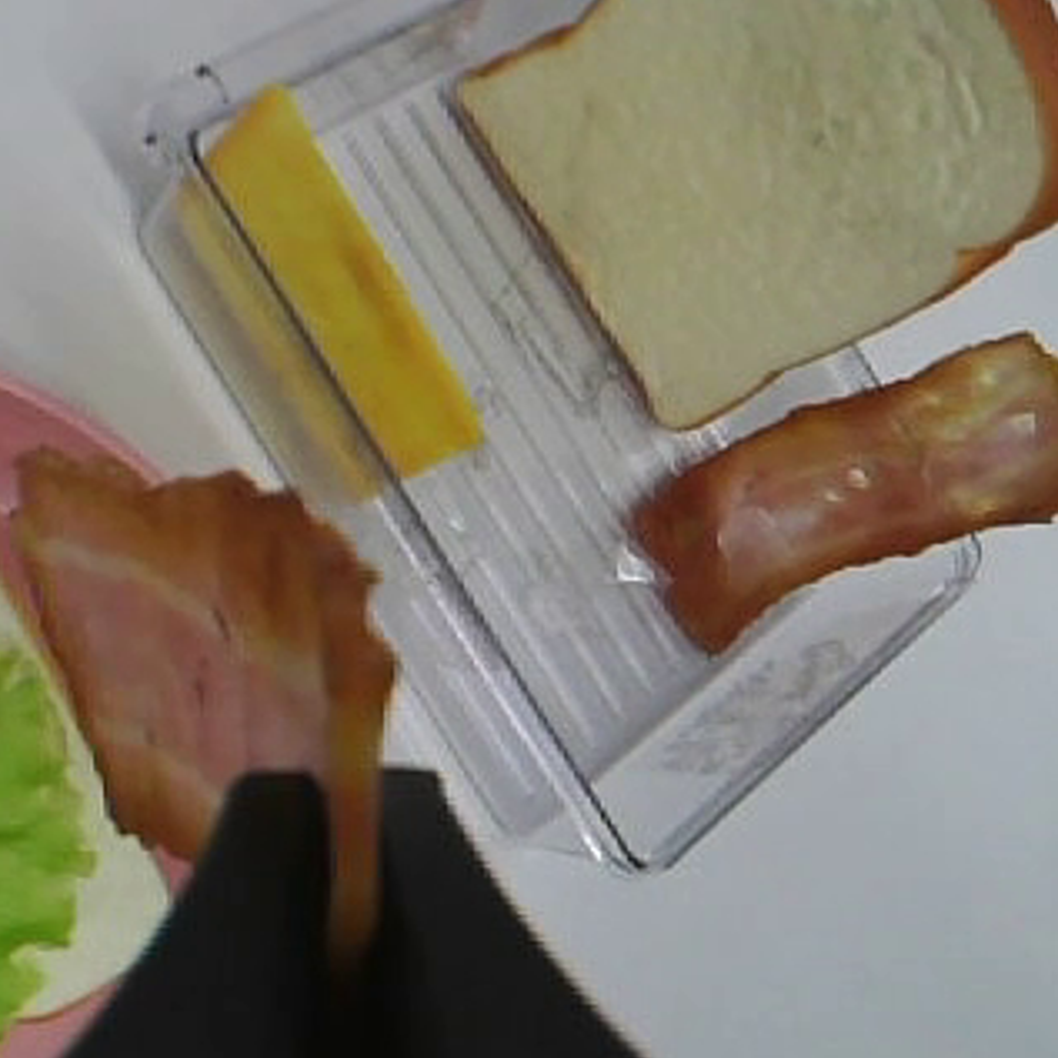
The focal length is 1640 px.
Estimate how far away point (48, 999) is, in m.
0.311
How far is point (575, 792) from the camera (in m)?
0.343
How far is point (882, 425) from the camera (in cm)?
40.6
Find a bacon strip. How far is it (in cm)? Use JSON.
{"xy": [979, 445], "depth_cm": 39.0}
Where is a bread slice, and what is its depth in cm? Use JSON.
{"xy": [816, 105], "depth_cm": 35.8}
